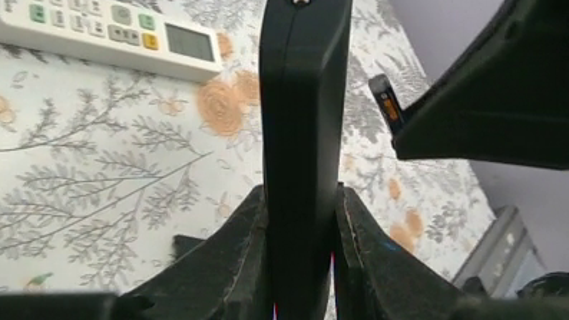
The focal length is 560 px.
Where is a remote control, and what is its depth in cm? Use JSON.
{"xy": [29, 10], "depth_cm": 29.0}
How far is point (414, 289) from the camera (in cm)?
8.0
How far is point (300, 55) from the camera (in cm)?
8.1
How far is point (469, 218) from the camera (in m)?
0.644
